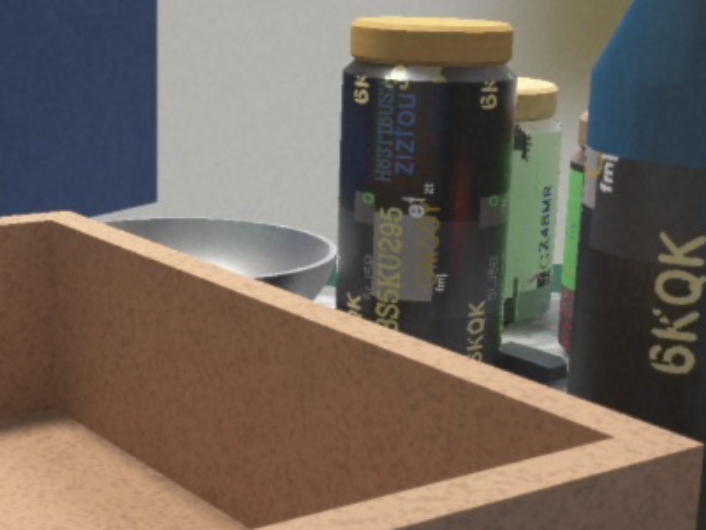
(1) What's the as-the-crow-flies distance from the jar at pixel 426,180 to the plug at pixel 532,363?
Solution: Approximately 10.2 centimeters.
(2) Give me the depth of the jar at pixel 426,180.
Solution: Approximately 53.7 centimeters.
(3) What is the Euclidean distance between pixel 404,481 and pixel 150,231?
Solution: Approximately 36.0 centimeters.
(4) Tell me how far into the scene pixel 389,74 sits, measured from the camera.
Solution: Approximately 53.4 centimeters.
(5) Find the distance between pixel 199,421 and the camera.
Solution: Approximately 44.4 centimeters.
